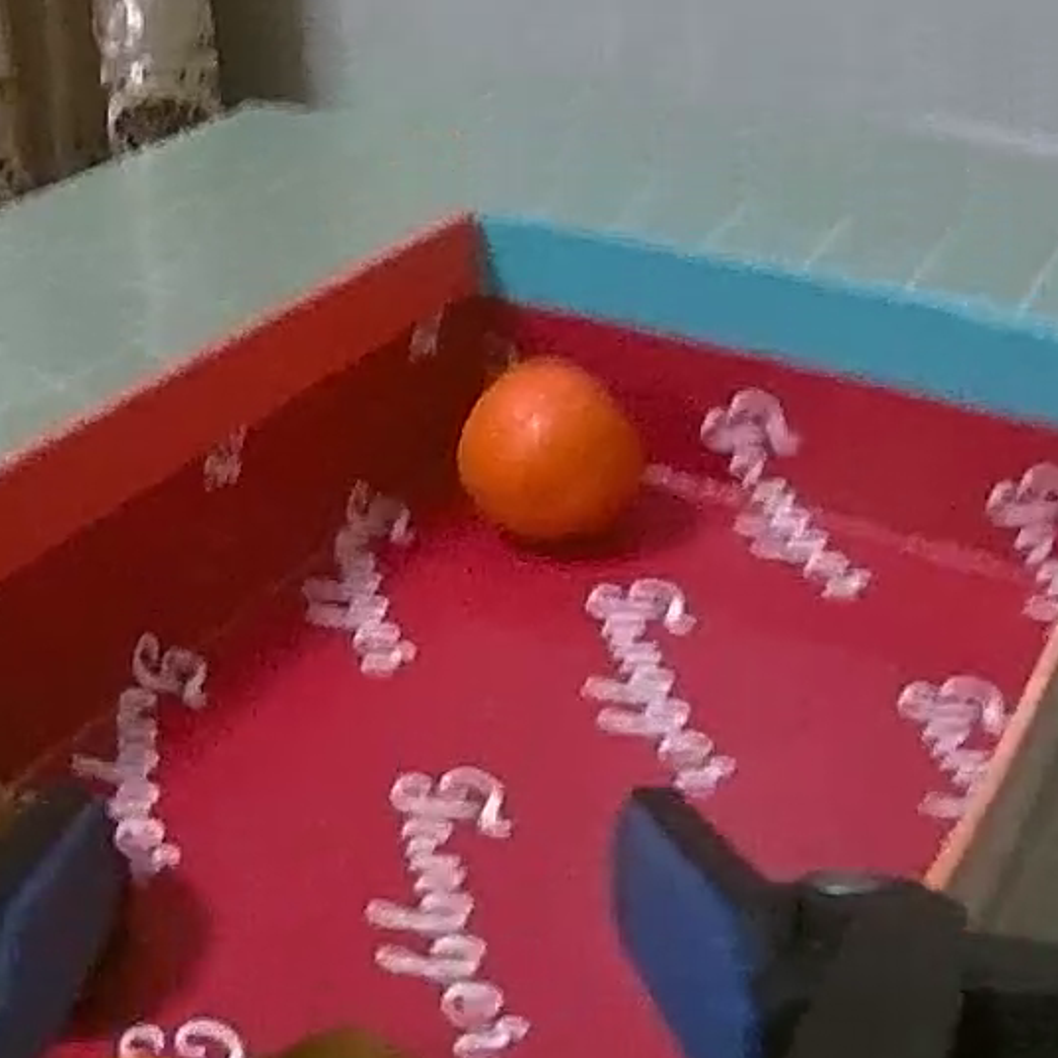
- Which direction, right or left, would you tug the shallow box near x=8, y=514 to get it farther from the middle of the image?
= left
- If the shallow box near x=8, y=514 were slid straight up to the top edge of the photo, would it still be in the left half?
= yes
